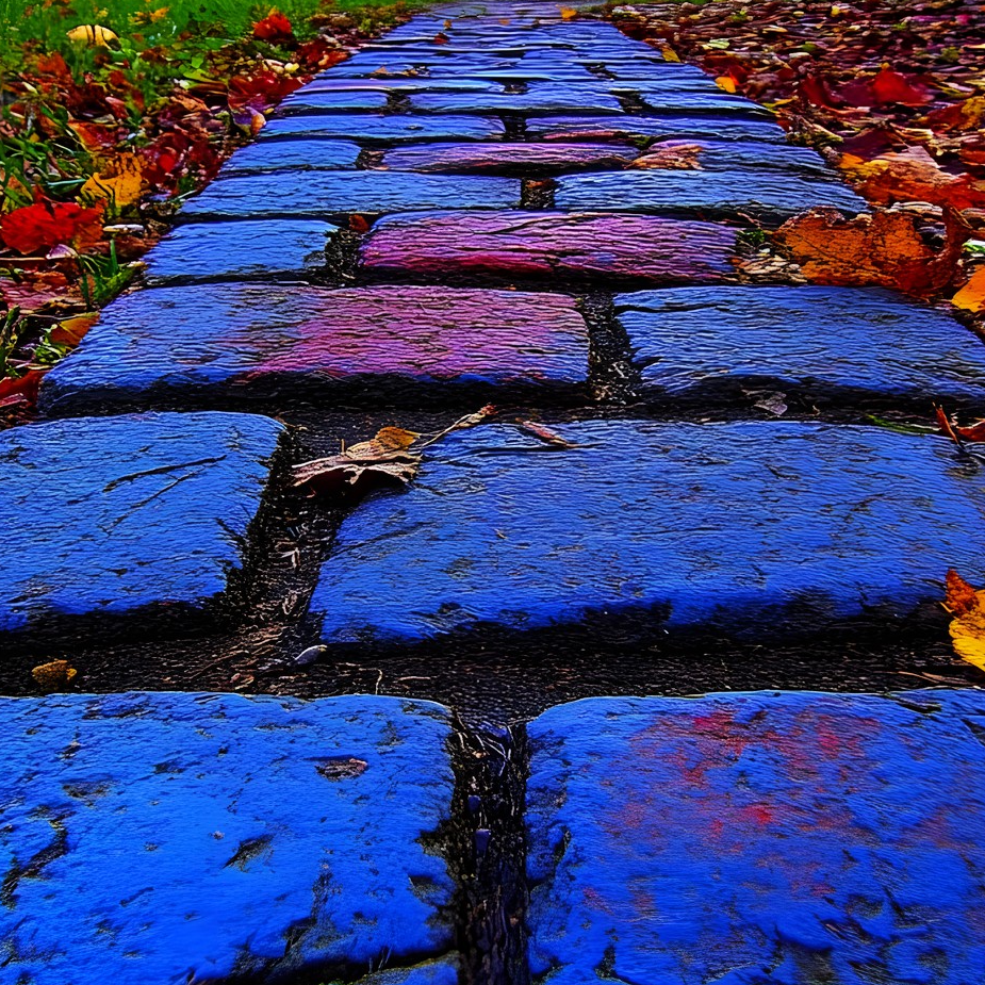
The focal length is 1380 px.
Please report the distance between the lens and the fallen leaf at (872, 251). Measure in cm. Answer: 57.6
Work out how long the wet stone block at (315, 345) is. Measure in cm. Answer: 20.1
